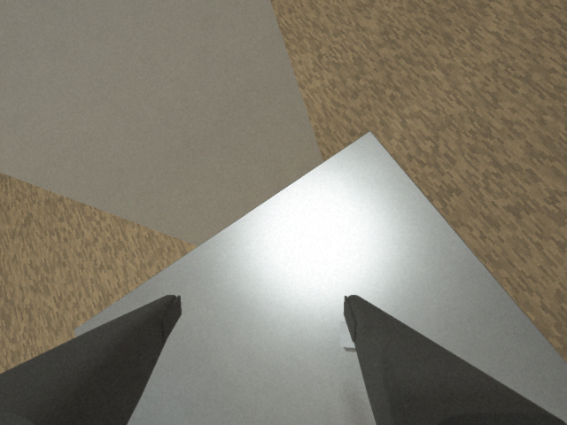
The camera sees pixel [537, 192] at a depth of 122.3 centimeters.
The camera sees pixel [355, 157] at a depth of 46.8 centimeters.
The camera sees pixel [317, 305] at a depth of 42.7 centimeters.
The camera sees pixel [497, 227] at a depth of 122.3 centimeters.
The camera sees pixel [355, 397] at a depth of 38.9 centimeters.
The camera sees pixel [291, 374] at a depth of 41.3 centimeters.
